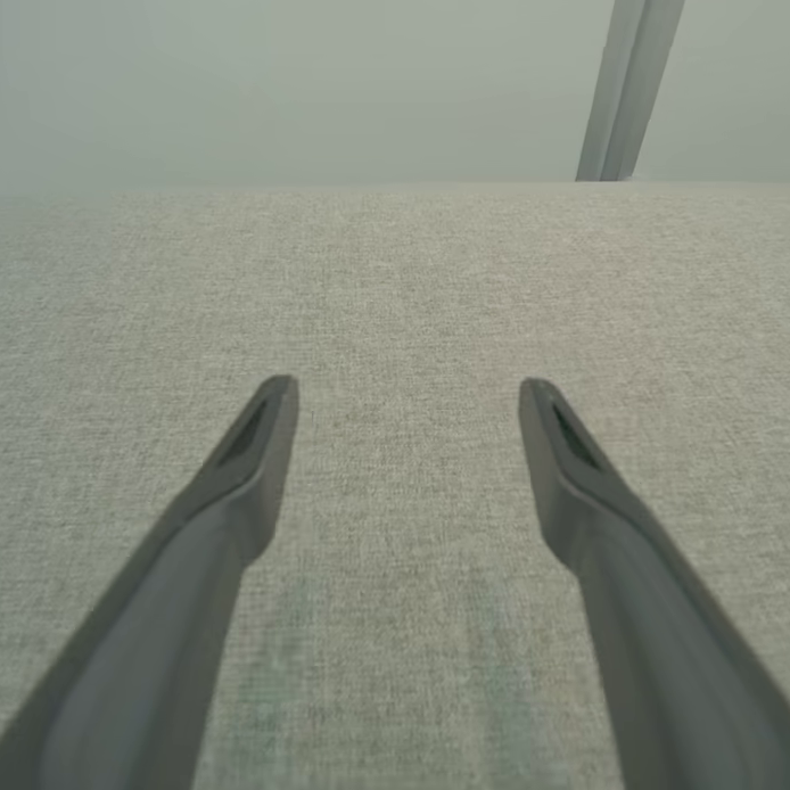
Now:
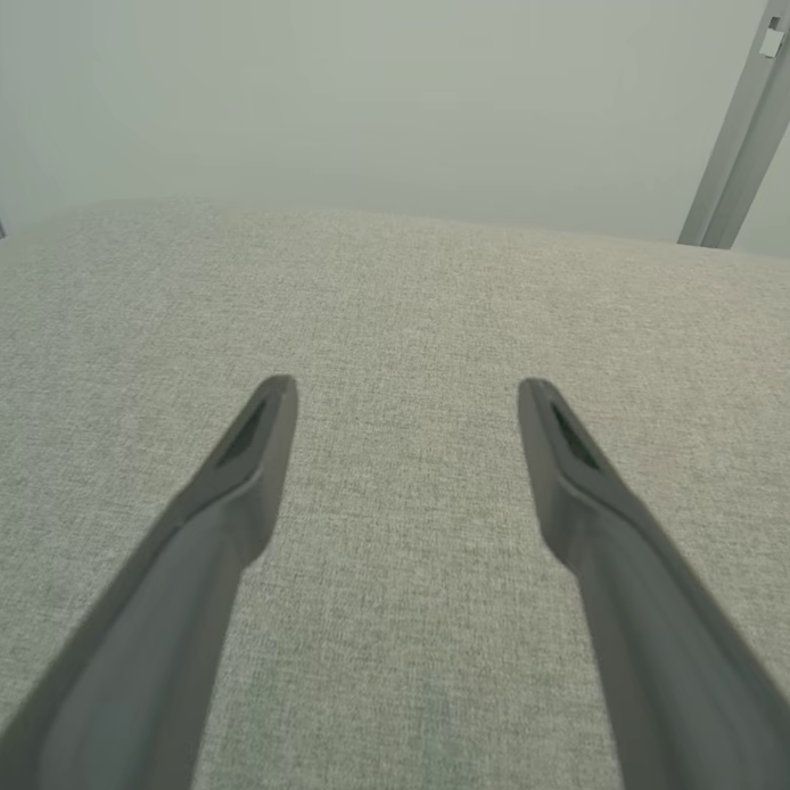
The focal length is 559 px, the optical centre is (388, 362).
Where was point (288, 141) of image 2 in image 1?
[121, 113]
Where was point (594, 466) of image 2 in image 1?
on the gripper
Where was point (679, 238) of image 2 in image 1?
[576, 174]
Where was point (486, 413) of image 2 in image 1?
[307, 469]
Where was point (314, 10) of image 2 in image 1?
out of view
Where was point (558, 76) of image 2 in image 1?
[417, 2]
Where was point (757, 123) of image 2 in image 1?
[641, 34]
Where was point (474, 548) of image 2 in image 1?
[273, 712]
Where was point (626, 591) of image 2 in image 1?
on the gripper
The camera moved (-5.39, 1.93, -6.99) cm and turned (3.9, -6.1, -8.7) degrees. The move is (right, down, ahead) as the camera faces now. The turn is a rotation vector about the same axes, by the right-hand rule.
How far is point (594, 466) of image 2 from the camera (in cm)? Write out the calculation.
Same point in image 1: it moves with the camera, so can't triangulate
Estimated depth ≈ 8.4 cm
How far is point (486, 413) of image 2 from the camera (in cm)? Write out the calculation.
Same point in image 1: (307, 469)
Lens distortion: small
Without the rotation = (307, 469) rotated by (-3.9, 6.1, 8.7) degrees = (348, 498)
Parallax in x = 348 - 486 = -138 px
Pixels from centre = 348 - 388 = -40 px
Depth = (focal length · move right - pixels from centre · move ahead) / parallax = (559 · (-5.39) - (-40) · (-6.99)) / (-138) = (-3013.01 - 279.6) / (-138) = -3292.61 / (-138) = 23.9 cm
